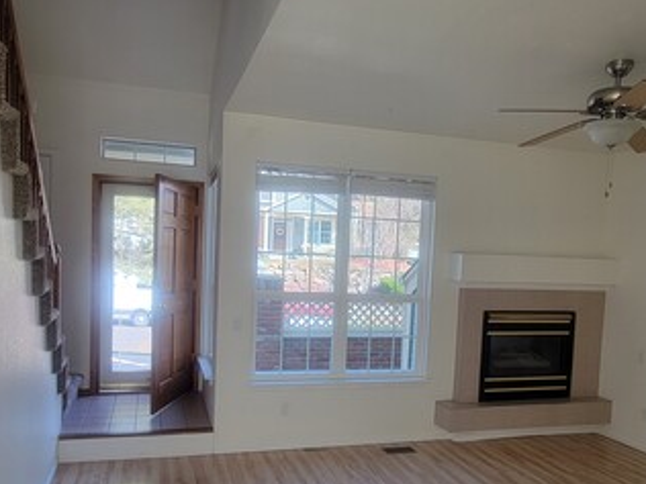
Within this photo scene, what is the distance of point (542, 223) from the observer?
15.8 feet

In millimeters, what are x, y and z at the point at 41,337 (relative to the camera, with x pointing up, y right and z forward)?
(-584, -1674, 2942)

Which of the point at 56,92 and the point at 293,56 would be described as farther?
the point at 56,92

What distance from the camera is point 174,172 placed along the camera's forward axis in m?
5.04

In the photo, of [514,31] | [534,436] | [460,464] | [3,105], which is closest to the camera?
[3,105]

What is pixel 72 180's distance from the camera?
15.4 feet

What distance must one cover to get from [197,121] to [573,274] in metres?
3.86

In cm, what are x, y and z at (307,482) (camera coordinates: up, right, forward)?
(-168, -11, 338)

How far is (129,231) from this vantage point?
491 centimetres

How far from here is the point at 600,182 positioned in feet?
16.3

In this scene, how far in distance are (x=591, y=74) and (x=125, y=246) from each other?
406 cm

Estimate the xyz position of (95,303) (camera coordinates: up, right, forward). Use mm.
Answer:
(-606, -2175, 4743)

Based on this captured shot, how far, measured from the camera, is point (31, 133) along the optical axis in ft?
8.12

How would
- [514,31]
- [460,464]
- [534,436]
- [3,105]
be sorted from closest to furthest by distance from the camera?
1. [3,105]
2. [514,31]
3. [460,464]
4. [534,436]

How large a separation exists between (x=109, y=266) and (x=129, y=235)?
1.15 feet

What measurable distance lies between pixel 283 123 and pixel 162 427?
2.54m

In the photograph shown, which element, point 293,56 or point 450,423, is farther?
point 450,423

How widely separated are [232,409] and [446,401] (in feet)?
6.15

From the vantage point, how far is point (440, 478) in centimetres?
355

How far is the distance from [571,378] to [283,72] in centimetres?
384

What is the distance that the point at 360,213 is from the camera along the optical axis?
4.34 meters

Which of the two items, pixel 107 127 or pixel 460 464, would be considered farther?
pixel 107 127

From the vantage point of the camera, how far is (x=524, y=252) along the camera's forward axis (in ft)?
15.6
